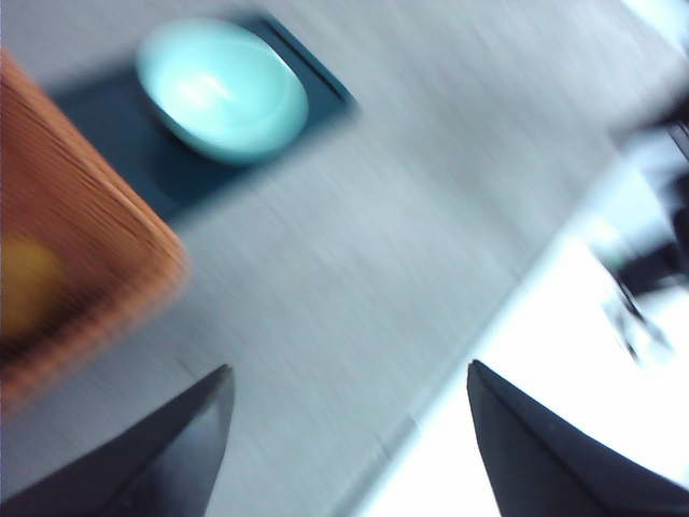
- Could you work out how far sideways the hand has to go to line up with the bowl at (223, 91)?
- 12.2 cm left
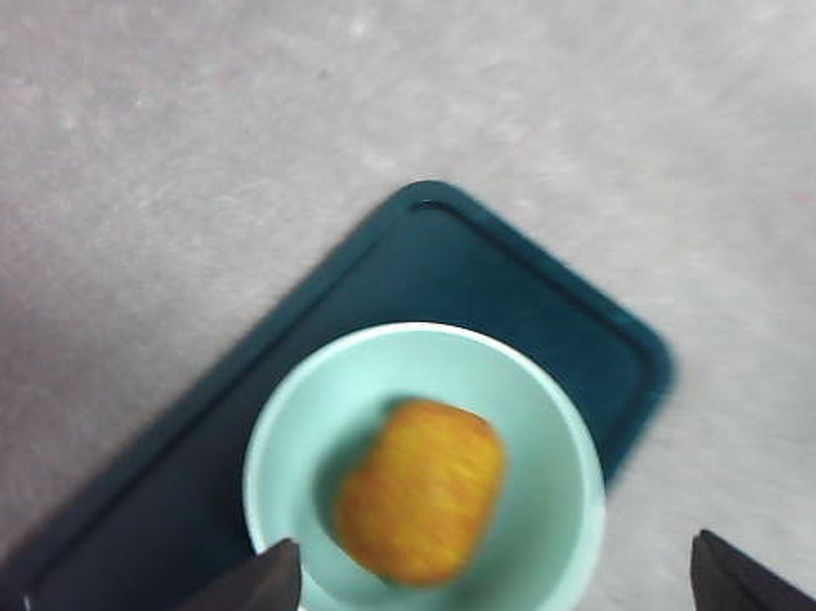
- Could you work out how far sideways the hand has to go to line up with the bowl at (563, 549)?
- 2.2 cm right
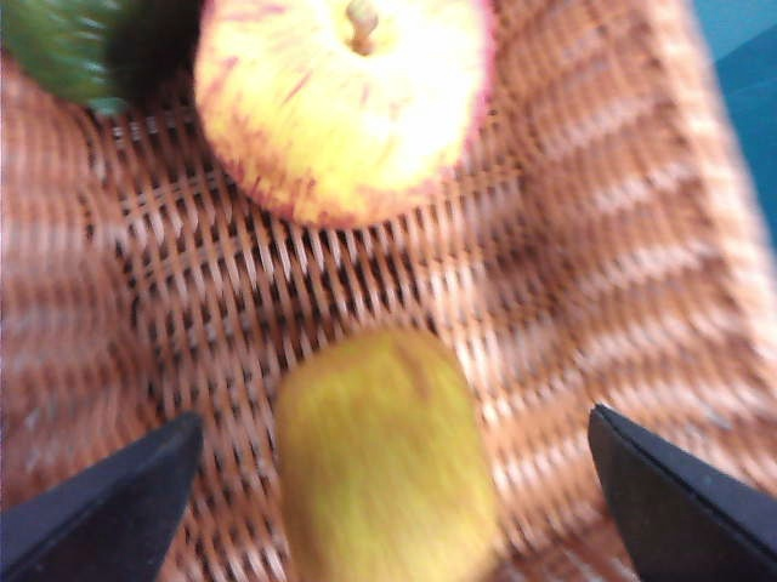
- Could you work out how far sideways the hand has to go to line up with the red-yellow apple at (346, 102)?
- 1.1 cm left
